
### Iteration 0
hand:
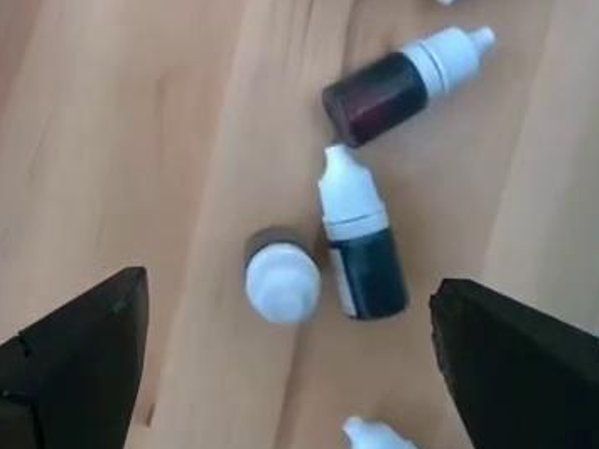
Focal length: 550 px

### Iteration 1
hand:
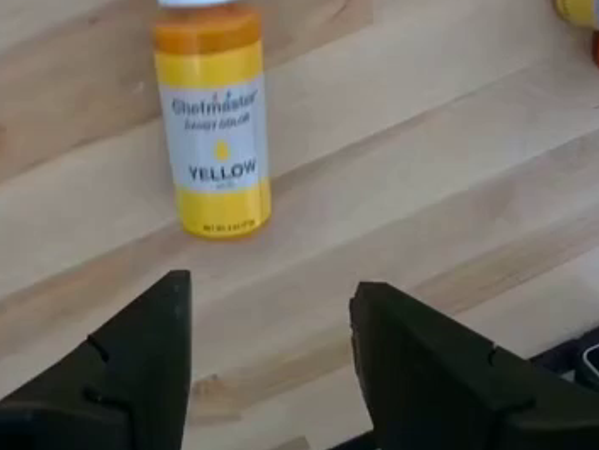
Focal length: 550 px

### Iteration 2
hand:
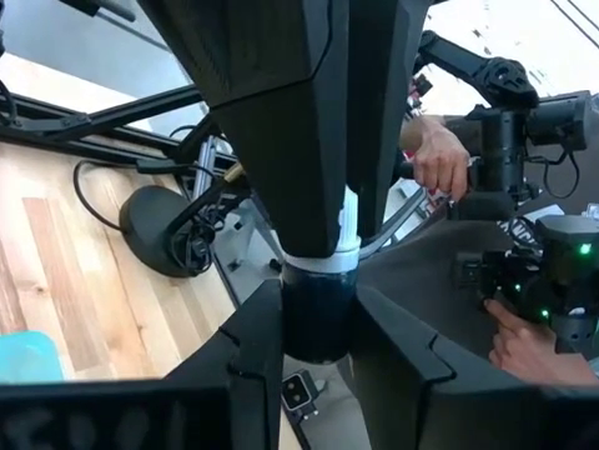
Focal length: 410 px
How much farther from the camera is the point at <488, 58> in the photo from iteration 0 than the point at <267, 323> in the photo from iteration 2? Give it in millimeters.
85
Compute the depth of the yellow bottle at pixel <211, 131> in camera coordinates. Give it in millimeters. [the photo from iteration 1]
167
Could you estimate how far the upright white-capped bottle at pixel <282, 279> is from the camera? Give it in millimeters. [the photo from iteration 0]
134
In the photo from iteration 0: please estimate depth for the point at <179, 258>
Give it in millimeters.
161
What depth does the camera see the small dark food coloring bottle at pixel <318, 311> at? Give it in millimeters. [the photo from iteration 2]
90
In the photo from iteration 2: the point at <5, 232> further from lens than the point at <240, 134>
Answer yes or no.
Yes.
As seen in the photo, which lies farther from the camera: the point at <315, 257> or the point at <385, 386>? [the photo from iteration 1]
point at <315, 257>
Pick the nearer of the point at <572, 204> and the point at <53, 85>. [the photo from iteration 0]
point at <53, 85>
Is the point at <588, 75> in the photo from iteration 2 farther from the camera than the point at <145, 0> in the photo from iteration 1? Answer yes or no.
Yes.
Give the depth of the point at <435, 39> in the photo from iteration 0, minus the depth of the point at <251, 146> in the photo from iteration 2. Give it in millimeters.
67
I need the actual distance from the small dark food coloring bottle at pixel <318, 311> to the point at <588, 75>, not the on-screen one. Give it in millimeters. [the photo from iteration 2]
3938
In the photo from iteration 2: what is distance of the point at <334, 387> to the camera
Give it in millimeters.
872
